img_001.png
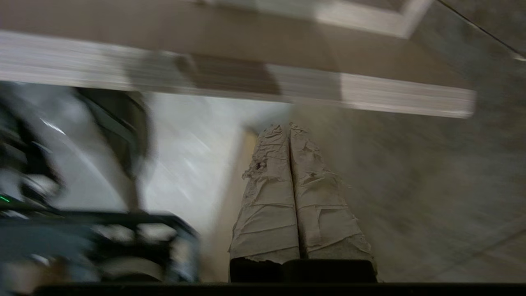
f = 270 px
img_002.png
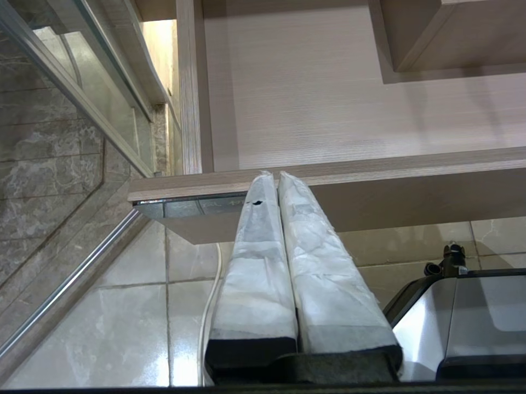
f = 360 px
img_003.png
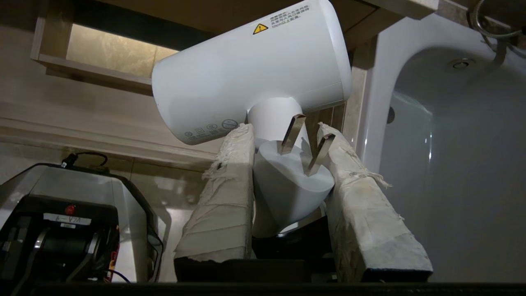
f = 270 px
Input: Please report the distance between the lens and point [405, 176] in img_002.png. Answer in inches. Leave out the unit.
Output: 9.1
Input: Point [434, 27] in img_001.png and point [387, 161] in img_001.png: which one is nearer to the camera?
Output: point [434, 27] in img_001.png
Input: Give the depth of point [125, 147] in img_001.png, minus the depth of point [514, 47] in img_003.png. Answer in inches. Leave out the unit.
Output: -10.6
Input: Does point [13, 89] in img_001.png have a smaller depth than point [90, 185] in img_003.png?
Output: yes
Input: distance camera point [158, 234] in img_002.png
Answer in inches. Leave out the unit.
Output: 23.6
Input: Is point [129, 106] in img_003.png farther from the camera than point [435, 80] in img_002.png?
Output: yes
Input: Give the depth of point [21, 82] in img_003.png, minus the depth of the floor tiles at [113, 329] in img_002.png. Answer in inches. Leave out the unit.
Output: 6.2
